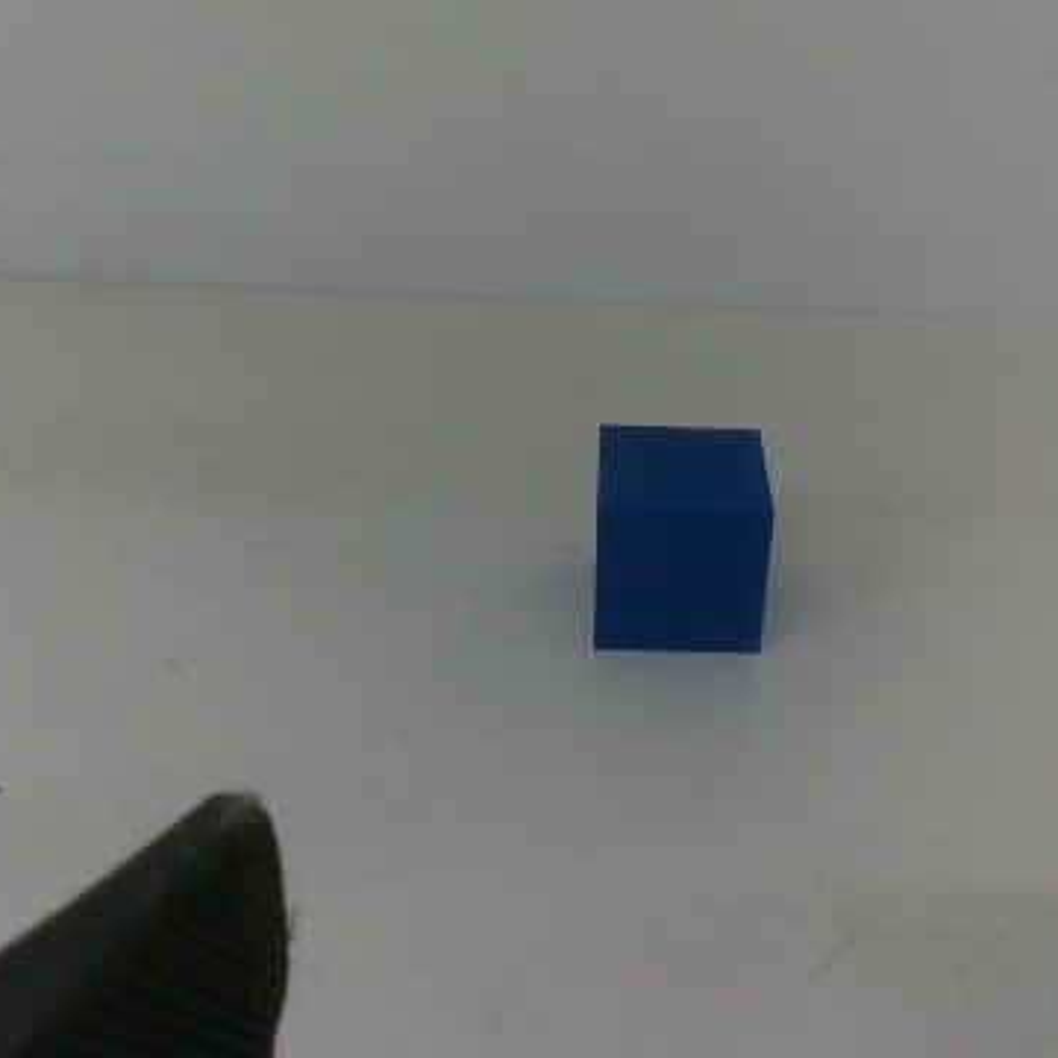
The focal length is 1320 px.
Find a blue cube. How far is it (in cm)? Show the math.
Position in the image: (689, 512)
Endpoints: (682, 651), (688, 428)
Size in the image = √((688 − 682)² + (651 − 428)²) = 223 px
True size ≈ 6.9 cm
Distance from the camera = focal length × true size ÷ size in the image = 1320 × 6.9 ÷ 223 = 40.8 cm
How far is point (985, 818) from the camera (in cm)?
34.4
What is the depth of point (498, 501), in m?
0.479
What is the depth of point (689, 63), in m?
0.588
